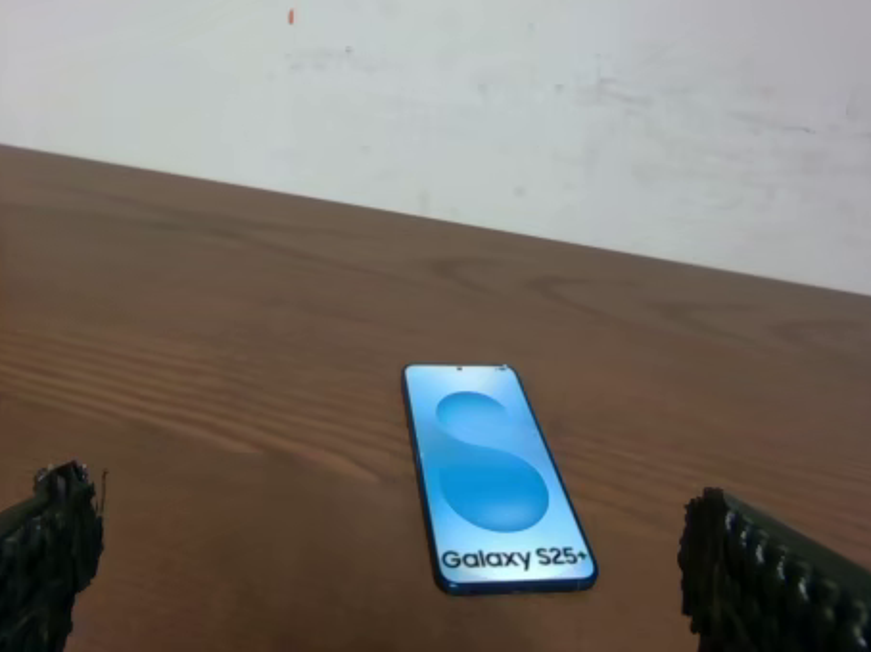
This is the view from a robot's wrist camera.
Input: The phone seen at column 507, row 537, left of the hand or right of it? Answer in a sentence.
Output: Relative to the end effector, the phone seen at column 507, row 537 falls on the right.
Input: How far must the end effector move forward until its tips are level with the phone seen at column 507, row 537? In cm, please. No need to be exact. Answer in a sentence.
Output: Along where the gripper points, the separation between its tips and the phone seen at column 507, row 537 is 14 centimetres.
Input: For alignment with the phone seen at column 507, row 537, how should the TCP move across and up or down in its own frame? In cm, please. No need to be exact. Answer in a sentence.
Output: Aligning the claw with the phone seen at column 507, row 537 in the gripper's own frame takes 6 centimetres to the right and 15 centimetres down.
